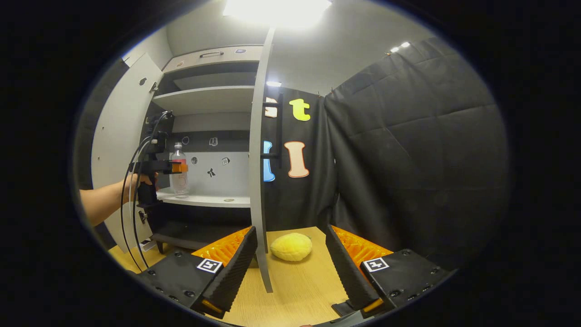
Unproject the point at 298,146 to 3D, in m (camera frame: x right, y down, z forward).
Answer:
(0.063, -0.179, 1.100)

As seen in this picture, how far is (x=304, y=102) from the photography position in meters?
1.21

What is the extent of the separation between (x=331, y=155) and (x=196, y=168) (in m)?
0.98

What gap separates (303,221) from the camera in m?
1.09

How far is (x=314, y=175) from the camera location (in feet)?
3.70

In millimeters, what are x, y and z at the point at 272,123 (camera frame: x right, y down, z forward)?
(-136, -375, 1048)

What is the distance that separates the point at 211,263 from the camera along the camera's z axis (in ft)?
0.21

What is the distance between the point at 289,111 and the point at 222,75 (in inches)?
28.00

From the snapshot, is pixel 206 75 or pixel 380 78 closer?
pixel 206 75

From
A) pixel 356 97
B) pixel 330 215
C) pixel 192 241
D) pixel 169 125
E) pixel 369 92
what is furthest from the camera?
pixel 330 215

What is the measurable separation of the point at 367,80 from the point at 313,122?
0.63 metres

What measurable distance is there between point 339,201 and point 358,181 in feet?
0.91

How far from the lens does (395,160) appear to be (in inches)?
25.18

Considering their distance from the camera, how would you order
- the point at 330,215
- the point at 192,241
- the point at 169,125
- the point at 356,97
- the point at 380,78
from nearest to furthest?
the point at 192,241, the point at 169,125, the point at 380,78, the point at 356,97, the point at 330,215

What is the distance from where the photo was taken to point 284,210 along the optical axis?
40.76 inches

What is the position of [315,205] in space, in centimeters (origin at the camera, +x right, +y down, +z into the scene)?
(19.9, 35.1, 111.1)

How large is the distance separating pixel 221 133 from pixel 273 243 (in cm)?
67.9

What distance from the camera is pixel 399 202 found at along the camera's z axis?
0.61 m

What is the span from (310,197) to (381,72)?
1.17 m

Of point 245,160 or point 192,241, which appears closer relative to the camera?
point 192,241

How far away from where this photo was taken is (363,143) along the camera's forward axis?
860 millimetres

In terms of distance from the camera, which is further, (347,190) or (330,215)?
(330,215)

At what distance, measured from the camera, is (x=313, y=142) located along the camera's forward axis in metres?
1.17
